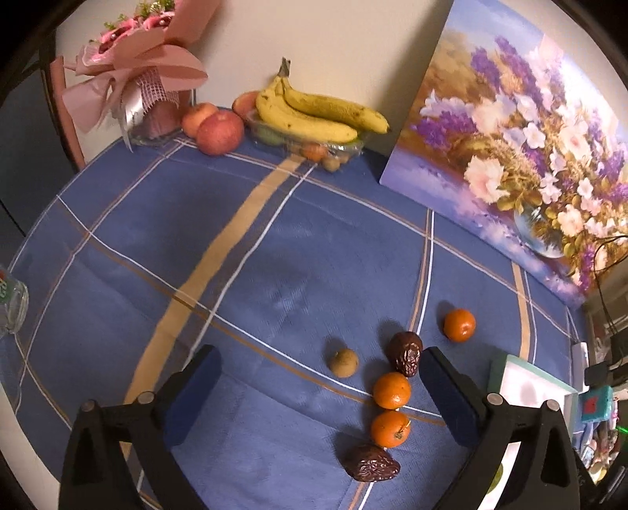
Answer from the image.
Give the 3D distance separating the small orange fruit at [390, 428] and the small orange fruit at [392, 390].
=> 0.035 metres.
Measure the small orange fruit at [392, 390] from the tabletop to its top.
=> 0.024 metres.
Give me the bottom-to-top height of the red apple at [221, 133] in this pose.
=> 0.056 metres.
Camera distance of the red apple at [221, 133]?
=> 0.288 metres.
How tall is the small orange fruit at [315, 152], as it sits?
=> 0.027 metres.
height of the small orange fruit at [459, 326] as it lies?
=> 0.029 metres.
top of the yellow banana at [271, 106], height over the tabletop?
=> 0.085 metres.
